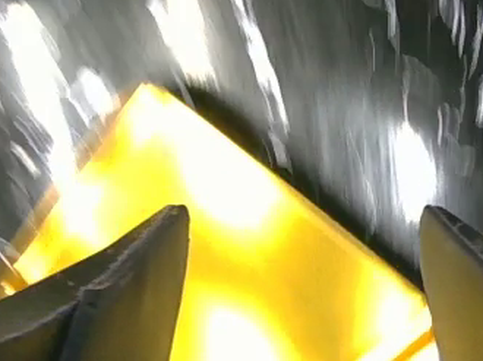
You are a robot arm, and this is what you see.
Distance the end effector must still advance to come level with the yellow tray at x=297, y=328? About 3.4 cm.
